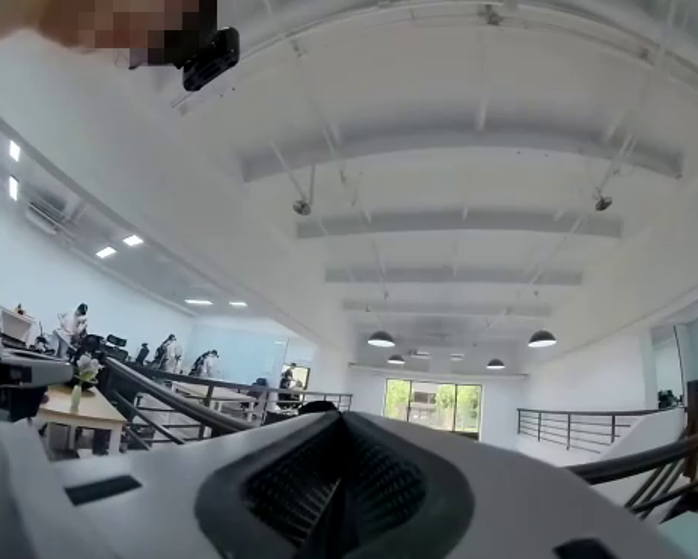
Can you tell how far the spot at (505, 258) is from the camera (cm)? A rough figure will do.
380 cm
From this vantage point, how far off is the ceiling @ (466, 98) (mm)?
1704 mm
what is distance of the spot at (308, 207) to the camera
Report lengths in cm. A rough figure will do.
228 cm
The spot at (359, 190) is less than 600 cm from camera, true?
Yes
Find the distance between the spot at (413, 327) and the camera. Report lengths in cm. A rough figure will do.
660 cm
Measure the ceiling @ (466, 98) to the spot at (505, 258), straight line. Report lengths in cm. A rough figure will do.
306 cm
